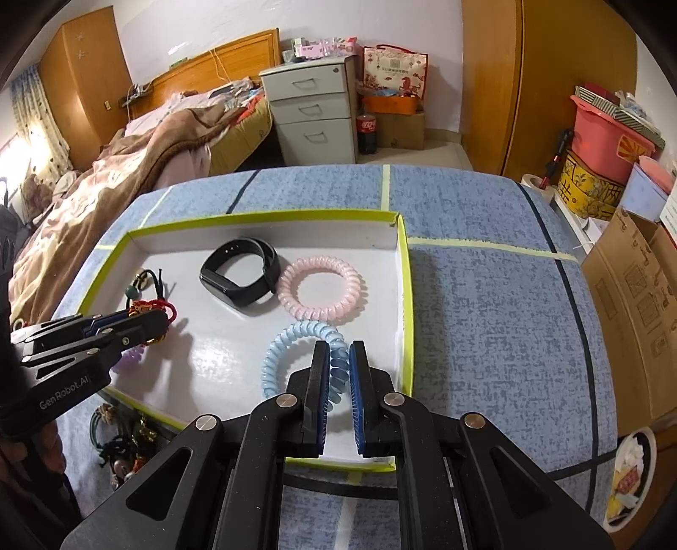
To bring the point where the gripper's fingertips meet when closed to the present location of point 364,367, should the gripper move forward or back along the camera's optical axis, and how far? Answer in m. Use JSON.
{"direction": "back", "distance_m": 0.034}

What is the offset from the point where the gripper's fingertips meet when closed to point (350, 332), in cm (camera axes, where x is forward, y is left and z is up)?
(2.2, -0.7, 0.8)

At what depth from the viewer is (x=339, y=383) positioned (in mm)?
119

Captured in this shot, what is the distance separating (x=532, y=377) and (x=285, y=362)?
0.487 ft

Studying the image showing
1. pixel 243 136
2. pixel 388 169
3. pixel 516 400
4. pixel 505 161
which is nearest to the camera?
pixel 516 400

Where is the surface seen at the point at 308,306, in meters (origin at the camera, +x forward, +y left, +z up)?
(0.162, 0.018, -0.014)

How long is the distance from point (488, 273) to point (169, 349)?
23.5cm

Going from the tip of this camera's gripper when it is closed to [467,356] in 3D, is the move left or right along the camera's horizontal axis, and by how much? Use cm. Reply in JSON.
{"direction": "right", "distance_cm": 7.4}

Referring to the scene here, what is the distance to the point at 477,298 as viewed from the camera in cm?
15.4

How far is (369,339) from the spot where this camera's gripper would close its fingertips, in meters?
0.025

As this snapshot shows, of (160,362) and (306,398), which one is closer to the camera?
(306,398)

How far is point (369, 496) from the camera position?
0.095 meters

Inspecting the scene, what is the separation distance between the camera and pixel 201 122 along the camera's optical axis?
34.56 inches

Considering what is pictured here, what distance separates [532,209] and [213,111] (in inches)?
51.80

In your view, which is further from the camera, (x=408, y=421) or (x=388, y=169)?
(x=388, y=169)

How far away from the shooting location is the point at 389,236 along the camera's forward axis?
178 millimetres

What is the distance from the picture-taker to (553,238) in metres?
0.174

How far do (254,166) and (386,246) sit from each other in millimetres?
1370

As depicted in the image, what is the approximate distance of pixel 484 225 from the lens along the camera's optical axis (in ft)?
0.629

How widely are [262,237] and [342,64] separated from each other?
1.080 meters

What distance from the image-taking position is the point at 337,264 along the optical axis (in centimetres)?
17.4

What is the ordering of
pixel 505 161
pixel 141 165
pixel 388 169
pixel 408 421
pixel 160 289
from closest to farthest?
pixel 408 421 → pixel 160 289 → pixel 388 169 → pixel 141 165 → pixel 505 161

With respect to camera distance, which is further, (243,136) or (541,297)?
(243,136)

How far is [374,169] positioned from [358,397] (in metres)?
0.240

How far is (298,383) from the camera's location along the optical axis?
0.091 metres

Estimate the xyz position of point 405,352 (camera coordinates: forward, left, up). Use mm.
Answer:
(113, -31, -31)

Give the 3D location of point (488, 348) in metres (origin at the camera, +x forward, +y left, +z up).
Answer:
(0.133, -0.090, -0.038)
